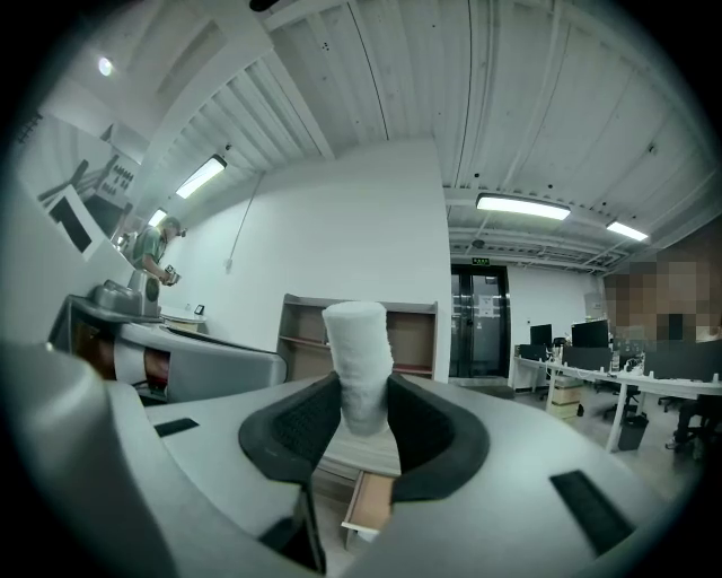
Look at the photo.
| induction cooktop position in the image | not found |
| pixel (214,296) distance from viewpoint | 1.40 metres |
